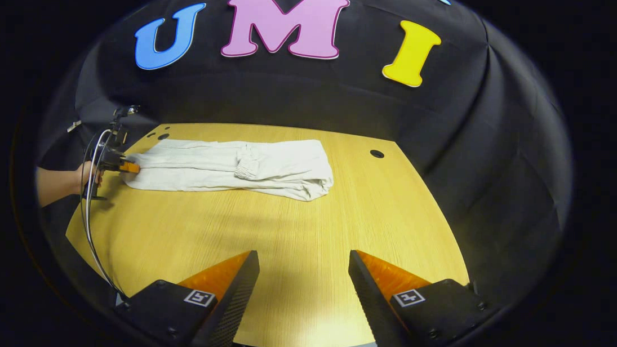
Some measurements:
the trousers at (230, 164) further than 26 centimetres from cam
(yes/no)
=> yes
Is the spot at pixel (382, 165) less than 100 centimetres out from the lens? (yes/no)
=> yes
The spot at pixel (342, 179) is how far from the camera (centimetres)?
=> 49.4 centimetres
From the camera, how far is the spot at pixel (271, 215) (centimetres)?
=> 36.1 centimetres
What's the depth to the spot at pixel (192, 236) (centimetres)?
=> 27.8 centimetres
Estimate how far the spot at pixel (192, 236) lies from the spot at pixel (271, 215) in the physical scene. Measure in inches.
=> 6.9 inches
